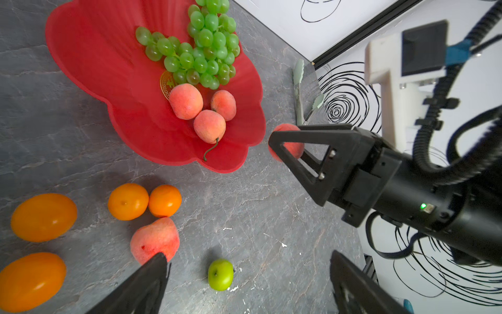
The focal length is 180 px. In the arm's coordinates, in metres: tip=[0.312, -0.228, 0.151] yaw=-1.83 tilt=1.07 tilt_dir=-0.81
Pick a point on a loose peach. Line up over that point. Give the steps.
Loose peach: pixel (155, 240)
Going straight down, the gripper lands at: (171, 248)
Offset right in the image: about -0.016 m
Offset up in the image: about 0.006 m
Image right, in the arm's axes = (cos(yaw), sin(yaw)) = (cos(-1.83), sin(-1.83)) = (-0.256, -0.967)
Image up, in the arm's axes = (-sin(yaw), cos(yaw)) = (0.967, -0.256)
Move = offset right * image right + offset up * image up = -0.016 * (-0.256, -0.967) + 0.006 * (0.967, -0.256) = (0.010, 0.014) m
New position = tip + move = (0.312, -0.228) + (0.010, 0.014) = (0.322, -0.214) m
Length of the move = sqrt(0.010^2 + 0.014^2) = 0.017 m
Lined up already (within 0.02 m)? 0.017 < 0.02, so yes
